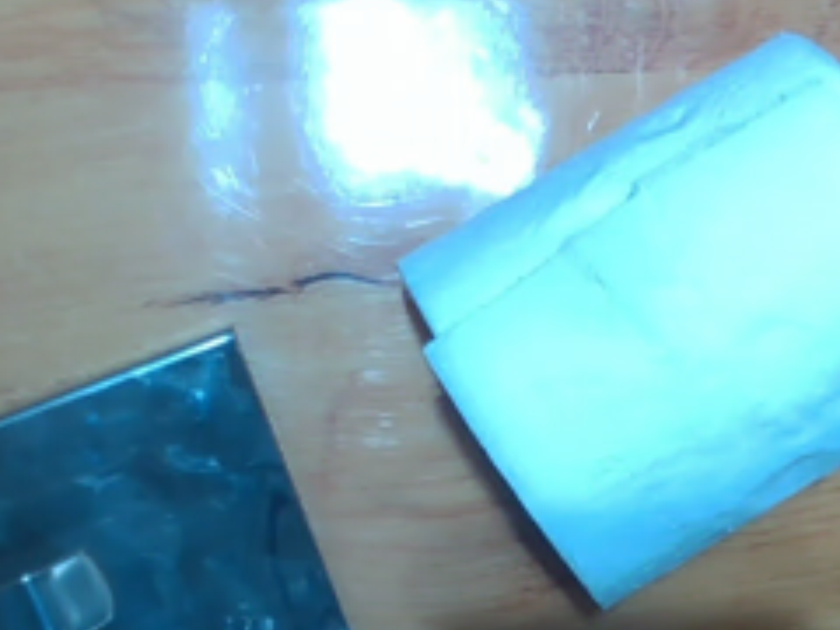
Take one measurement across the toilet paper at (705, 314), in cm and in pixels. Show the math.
True size ≈ 9.0 cm
Opposite edges: (603, 140), (805, 484)
Size in pixels = √((805 − 603)² + (484 − 140)²) = 399 px
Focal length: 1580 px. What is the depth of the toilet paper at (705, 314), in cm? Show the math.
Depth = focal length × true size ÷ size in pixels = 1580 × 9.0 ÷ 399 = 35.6 cm
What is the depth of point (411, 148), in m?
0.43
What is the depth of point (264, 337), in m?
0.43
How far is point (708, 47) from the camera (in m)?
0.42
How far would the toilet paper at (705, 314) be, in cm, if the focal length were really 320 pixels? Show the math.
Depth = focal length × true size ÷ size in pixels = 320 × 9.0 ÷ 399 = 7.2 cm
